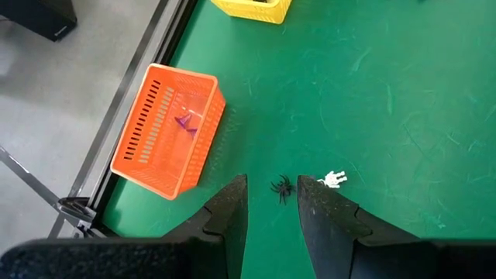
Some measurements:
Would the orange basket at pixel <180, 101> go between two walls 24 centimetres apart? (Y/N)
Y.
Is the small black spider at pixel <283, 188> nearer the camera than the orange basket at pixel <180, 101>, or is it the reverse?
small black spider
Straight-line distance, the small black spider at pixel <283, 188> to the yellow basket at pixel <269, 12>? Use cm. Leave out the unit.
22.1
